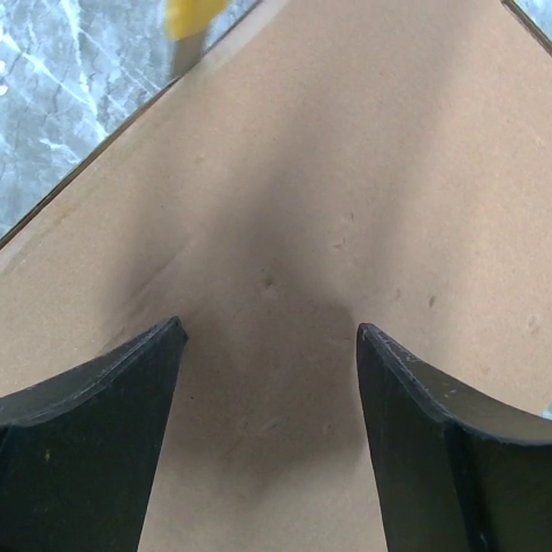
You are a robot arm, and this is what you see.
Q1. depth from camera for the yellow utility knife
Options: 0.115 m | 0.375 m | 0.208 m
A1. 0.115 m

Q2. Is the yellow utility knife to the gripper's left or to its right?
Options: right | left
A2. left

